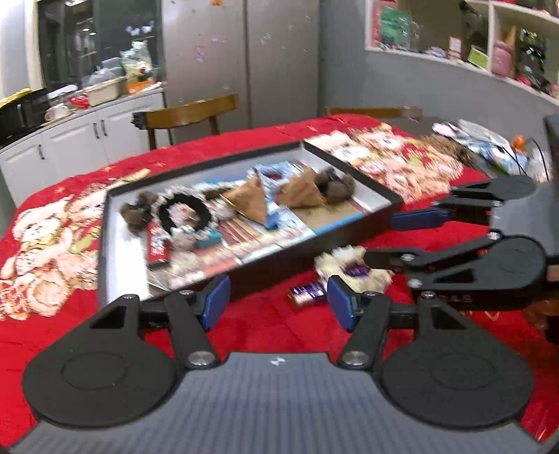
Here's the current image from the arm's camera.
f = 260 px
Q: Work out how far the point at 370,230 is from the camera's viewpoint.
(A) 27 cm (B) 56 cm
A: (A)
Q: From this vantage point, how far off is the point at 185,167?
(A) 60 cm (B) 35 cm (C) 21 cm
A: (B)
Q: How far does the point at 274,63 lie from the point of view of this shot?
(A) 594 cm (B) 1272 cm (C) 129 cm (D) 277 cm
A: (C)
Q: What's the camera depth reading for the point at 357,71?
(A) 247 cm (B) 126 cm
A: (B)
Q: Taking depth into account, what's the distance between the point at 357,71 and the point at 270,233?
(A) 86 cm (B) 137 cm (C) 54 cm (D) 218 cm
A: (B)
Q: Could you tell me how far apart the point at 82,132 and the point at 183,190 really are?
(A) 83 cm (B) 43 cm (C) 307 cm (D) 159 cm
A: (D)
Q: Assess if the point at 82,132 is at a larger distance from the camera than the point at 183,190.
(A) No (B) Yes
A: (B)
